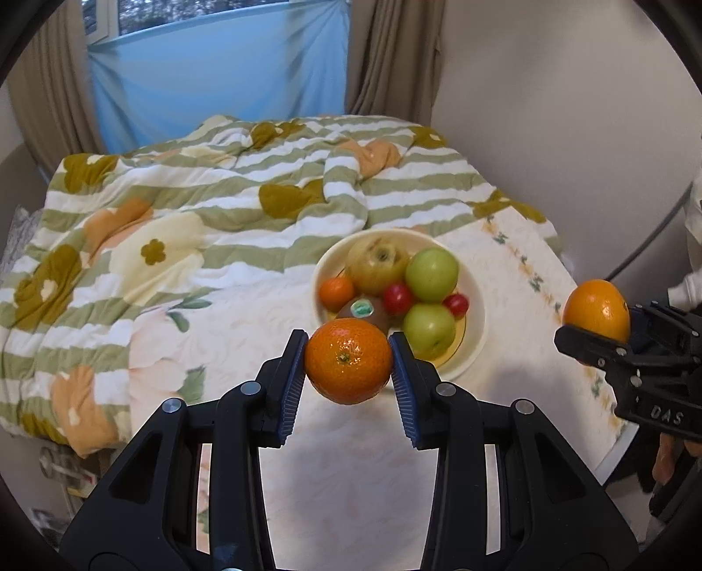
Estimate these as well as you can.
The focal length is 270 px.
Check which of the spot at pixel (349, 75) and the striped floral quilt near (210, 211) is farther from the camera. Answer: spot at pixel (349, 75)
Which is at a greater distance from the camera, the spot at pixel (389, 194) or the spot at pixel (179, 325)? Answer: spot at pixel (389, 194)
At what distance from the camera does the spot at pixel (308, 354) appear? (Unit: centimeters) Number only. Answer: 10.1
Is it the case that the spot at pixel (377, 122) lies farther from the camera than the spot at pixel (136, 321)? True or false? Answer: True
